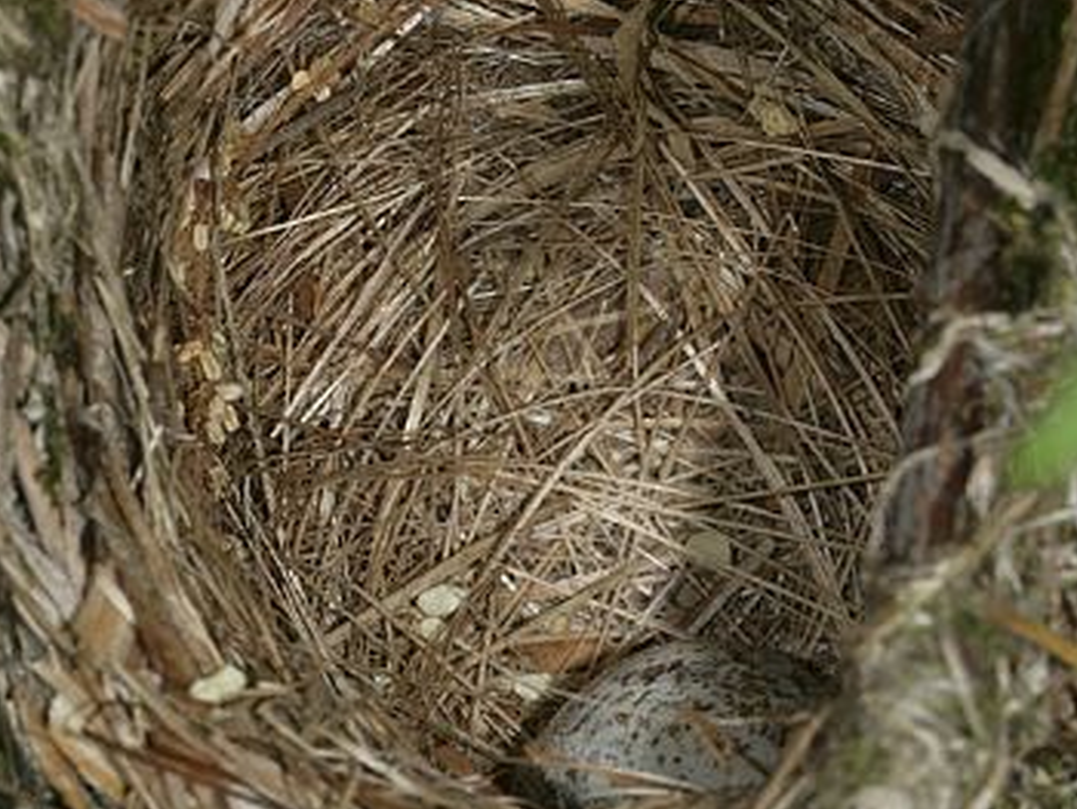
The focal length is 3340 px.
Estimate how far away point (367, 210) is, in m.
0.256
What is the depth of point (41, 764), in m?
0.200
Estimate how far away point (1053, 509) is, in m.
0.194
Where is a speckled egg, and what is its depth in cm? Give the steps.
Pixel: (672, 724)
Edge pixels: (536, 764), (820, 684)
Size in pixels = sqrt((820 - 536)^2 + (764 - 684)^2) = 295 px
Actual size: about 2.1 cm
Distance from the camera = focal length * actual size / size in pixels = 3340 * 2.1 / 295 = 23.8 cm
